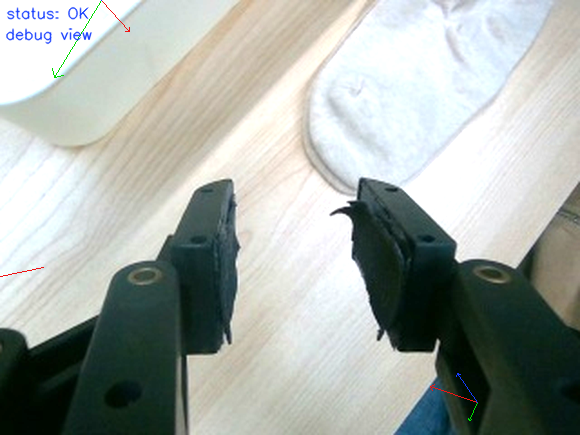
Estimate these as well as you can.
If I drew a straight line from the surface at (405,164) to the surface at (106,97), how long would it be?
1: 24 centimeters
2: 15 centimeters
2

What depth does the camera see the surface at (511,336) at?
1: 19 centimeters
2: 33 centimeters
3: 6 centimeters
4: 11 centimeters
3

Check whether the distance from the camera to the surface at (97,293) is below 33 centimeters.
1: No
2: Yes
2

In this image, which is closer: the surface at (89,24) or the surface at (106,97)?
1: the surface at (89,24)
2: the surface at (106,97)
2

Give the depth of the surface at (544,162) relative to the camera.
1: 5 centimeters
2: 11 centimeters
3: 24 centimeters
3

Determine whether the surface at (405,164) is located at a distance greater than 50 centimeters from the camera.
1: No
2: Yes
1

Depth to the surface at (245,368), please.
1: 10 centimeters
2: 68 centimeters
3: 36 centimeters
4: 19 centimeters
4

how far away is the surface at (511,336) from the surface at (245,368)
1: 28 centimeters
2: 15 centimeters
2

